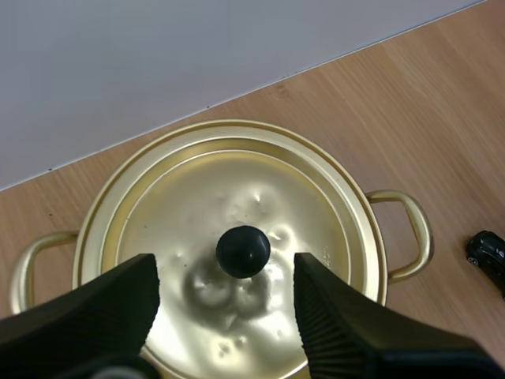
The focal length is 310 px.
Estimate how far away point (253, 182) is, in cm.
18.6
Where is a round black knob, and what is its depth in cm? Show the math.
Location: (242, 250)
Edges: (224, 270), (262, 232)
Span in pixels = √((262 - 224)² + (270 - 232)²) = 54 px
Real span ≈ 2.5 cm
Distance = focal length · real span / span in pixels = 310 · 2.5 / 54 = 14.4 cm
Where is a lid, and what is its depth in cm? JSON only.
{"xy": [211, 178], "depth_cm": 18.4}
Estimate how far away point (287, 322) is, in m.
0.161
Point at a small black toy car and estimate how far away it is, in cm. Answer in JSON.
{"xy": [486, 246], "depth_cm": 25.0}
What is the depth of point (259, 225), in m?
0.175
